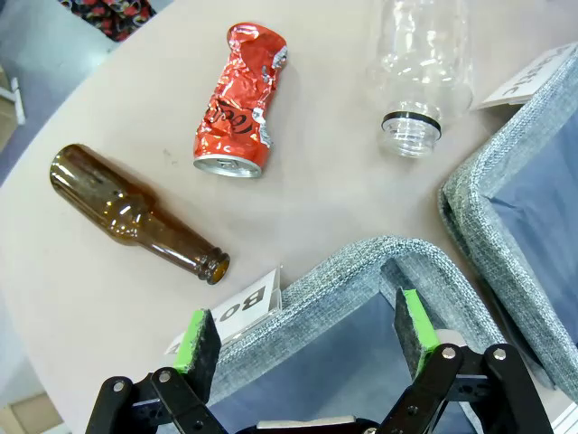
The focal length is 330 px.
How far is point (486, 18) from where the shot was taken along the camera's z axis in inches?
9.48

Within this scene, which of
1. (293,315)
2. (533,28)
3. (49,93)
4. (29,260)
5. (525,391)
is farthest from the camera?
(49,93)

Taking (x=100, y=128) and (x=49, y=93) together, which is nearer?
(x=100, y=128)

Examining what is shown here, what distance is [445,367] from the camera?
83 mm

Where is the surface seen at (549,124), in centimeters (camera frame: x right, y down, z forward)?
(22.6, -8.5, 21.0)

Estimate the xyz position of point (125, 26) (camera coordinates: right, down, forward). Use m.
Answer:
(-0.635, -0.758, 0.999)

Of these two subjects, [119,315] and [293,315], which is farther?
[119,315]

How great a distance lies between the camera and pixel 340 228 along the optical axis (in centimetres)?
24.7

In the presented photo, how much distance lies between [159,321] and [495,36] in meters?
0.416

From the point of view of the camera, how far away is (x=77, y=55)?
4.732ft

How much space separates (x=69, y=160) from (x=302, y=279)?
0.736 feet

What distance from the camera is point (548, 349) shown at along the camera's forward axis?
0.138m

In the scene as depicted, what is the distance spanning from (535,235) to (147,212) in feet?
1.013

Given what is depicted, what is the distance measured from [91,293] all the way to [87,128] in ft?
0.573

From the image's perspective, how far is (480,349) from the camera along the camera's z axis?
0.160 meters

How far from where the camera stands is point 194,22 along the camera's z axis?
0.952 ft

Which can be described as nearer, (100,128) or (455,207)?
(455,207)

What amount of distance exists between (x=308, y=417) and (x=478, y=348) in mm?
145

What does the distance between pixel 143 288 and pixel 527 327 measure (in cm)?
29.6

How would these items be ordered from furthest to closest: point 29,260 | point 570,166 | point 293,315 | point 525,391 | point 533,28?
point 29,260 > point 533,28 > point 570,166 > point 293,315 > point 525,391

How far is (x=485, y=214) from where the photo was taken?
0.151 metres

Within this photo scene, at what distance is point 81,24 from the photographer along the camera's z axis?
4.789 feet

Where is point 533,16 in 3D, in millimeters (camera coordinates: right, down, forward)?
(267, -225, 231)
